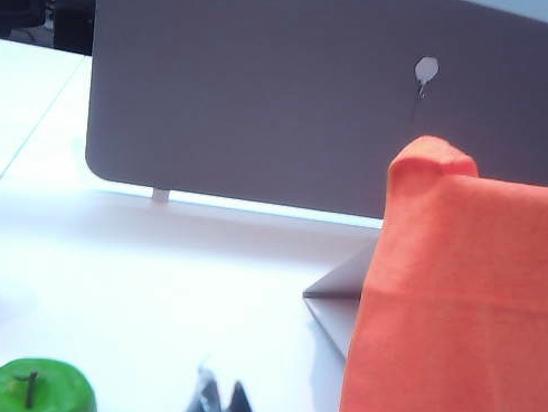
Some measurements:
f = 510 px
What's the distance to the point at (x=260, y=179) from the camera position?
71cm
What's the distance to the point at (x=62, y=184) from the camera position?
69cm
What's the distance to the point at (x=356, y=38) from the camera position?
64cm
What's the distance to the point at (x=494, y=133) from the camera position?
74cm
